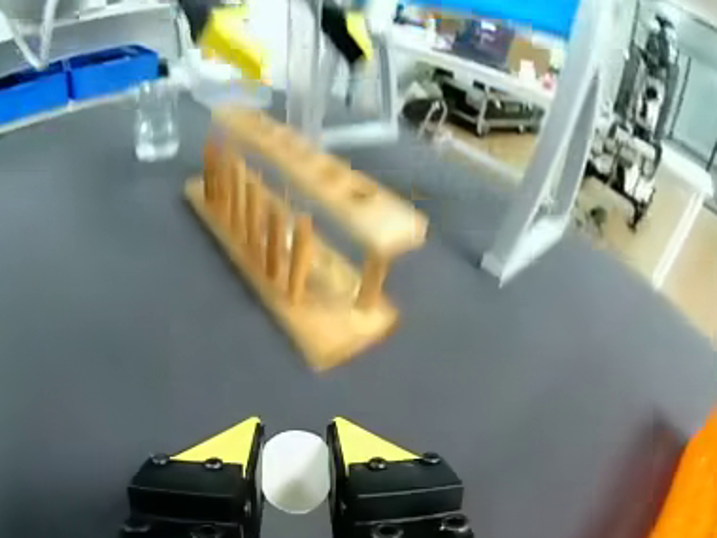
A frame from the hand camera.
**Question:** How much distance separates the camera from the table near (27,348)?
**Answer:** 8 inches.

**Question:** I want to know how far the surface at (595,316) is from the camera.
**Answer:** 13 inches.

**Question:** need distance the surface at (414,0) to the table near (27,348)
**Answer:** 18 inches.

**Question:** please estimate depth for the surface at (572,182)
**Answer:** 15 inches.

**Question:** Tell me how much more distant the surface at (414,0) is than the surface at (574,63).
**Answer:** 4 inches.

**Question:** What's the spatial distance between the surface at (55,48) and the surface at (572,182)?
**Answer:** 95 inches.

